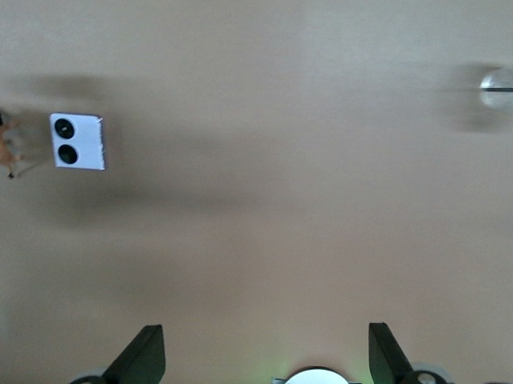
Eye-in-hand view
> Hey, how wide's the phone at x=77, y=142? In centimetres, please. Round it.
About 8 centimetres, judging by the image.
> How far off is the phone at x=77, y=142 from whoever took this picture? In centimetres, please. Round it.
The depth is 54 centimetres.
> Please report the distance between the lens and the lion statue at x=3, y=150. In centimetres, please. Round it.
55 centimetres, roughly.
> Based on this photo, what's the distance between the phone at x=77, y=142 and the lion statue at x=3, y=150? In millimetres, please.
approx 125 millimetres
